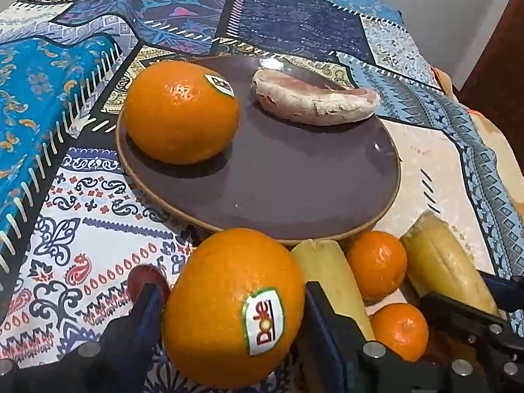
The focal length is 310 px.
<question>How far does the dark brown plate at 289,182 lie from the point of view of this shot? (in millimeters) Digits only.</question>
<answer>192</answer>
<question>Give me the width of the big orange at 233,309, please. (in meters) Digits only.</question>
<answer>0.044</answer>
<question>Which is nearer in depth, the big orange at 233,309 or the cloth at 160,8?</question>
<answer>big orange</answer>
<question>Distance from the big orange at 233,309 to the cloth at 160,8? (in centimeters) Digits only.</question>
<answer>37.1</answer>
